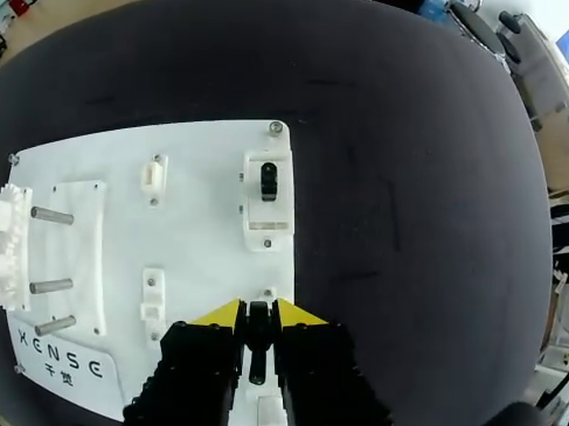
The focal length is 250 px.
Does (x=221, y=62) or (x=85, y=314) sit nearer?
(x=85, y=314)

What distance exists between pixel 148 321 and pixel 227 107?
0.17m

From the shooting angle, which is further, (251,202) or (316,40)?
(316,40)

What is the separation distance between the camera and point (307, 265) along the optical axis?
16.8 centimetres

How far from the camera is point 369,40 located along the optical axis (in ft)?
0.69

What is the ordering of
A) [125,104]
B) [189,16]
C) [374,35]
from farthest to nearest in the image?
[374,35], [189,16], [125,104]

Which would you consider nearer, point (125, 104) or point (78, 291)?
point (78, 291)

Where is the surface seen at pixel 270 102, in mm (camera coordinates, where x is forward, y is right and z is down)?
(183, -10, -88)

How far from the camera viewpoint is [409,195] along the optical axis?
18.5 cm

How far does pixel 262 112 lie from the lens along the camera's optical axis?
0.18 m

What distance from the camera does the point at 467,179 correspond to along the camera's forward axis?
19.8cm

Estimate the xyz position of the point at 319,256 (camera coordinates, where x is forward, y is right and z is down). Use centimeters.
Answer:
(16.9, 2.4, 3.0)

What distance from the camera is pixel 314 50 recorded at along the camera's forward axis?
0.20 meters

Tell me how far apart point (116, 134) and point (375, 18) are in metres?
0.31

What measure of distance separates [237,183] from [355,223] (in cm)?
8.8

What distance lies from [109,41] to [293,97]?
0.756ft

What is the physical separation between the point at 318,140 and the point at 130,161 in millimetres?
143

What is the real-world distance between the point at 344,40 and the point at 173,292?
0.28m

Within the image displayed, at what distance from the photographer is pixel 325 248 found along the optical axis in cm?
17.1

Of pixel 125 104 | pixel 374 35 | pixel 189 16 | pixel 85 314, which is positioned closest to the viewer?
pixel 85 314

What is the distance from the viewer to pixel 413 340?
16.9 centimetres

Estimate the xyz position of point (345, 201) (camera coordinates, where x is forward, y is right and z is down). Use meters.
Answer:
(0.177, 0.044, -0.009)

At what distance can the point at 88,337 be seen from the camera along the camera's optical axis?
0.426 ft
